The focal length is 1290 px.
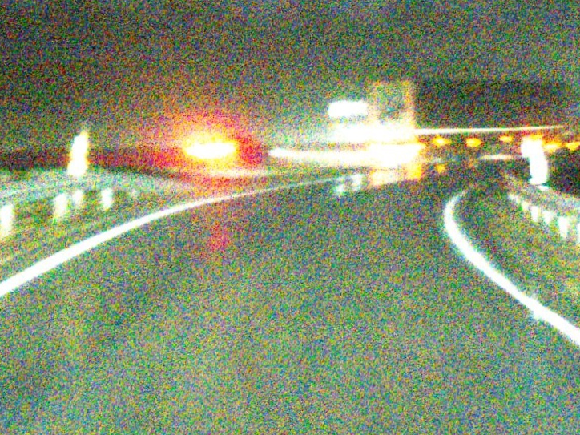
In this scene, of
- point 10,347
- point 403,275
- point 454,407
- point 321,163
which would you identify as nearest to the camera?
point 454,407

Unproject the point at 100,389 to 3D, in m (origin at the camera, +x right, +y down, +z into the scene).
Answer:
(-1.11, 0.96, 7.68)

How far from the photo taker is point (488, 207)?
913 inches

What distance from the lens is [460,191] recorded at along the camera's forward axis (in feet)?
98.0

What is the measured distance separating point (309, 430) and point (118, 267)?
7.56 m

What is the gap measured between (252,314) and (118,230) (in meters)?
8.28

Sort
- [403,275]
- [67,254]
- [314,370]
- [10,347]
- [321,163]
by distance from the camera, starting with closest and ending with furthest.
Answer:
[314,370], [10,347], [403,275], [67,254], [321,163]

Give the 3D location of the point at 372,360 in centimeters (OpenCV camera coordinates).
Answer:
(56, 91, 880)

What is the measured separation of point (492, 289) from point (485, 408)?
18.0 feet

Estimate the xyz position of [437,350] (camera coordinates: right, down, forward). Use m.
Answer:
(1.04, 0.89, 9.19)

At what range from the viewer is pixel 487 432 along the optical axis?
6.75m

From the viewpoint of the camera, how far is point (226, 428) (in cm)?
681

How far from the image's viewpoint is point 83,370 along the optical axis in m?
8.37

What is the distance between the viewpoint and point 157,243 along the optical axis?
16.8m

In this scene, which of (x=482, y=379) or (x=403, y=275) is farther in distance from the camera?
(x=403, y=275)

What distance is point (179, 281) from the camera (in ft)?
41.5

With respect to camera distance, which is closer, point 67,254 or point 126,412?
point 126,412

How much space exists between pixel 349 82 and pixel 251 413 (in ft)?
185

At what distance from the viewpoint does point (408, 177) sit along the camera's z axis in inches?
2448

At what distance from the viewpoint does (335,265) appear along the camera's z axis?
1469 centimetres

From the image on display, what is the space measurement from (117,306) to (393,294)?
2.82 metres

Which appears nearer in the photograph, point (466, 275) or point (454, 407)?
point (454, 407)

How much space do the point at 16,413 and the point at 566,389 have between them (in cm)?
323
